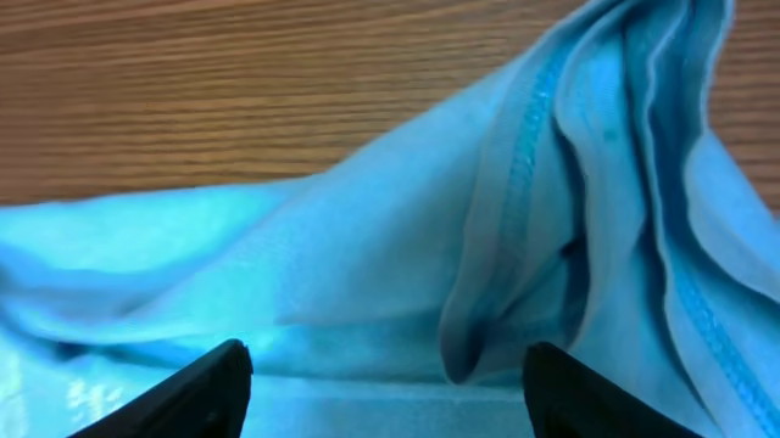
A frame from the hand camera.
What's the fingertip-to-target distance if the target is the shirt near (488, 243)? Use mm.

45 mm

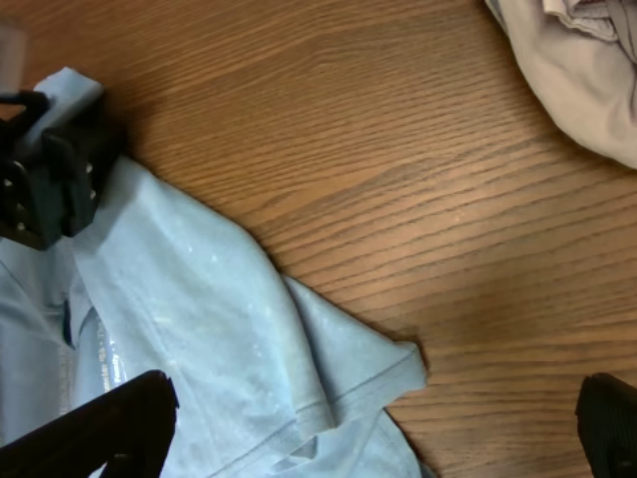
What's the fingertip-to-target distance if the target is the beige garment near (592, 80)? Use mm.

198 mm

